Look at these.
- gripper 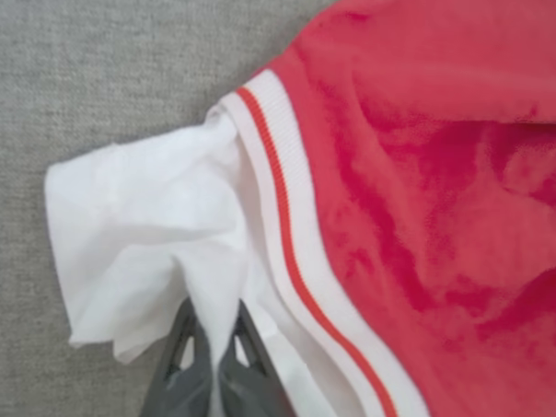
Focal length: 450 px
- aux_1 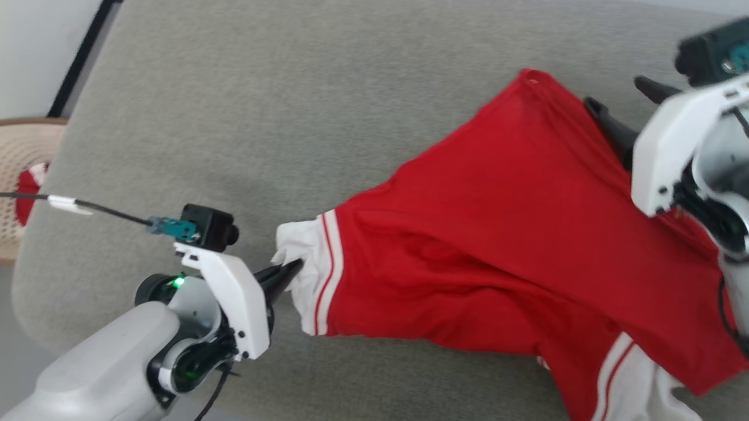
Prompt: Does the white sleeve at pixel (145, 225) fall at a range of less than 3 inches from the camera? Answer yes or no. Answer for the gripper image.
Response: no

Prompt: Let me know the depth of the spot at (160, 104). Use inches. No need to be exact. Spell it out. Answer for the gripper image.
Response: five inches

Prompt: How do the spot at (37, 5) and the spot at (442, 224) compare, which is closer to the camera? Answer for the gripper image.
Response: the spot at (37, 5)

